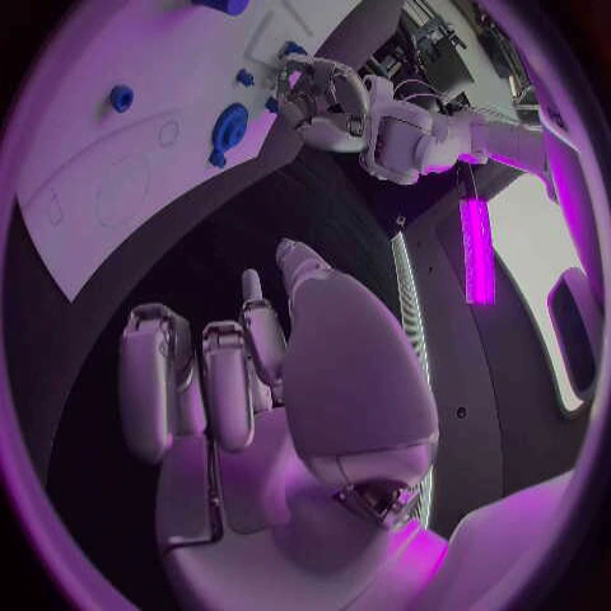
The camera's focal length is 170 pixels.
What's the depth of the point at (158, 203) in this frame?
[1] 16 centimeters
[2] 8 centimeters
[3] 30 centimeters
[1] 16 centimeters
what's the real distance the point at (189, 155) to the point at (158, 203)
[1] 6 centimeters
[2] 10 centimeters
[1] 6 centimeters
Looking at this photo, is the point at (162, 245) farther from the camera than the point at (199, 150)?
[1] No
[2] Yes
[2] Yes
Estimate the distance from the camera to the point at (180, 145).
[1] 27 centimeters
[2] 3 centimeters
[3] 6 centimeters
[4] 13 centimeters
[4] 13 centimeters
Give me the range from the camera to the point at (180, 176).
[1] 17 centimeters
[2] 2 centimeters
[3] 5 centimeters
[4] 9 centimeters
[1] 17 centimeters
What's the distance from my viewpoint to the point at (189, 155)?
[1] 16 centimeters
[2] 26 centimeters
[1] 16 centimeters
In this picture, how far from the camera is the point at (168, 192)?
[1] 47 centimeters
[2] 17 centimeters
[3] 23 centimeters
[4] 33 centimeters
[2] 17 centimeters
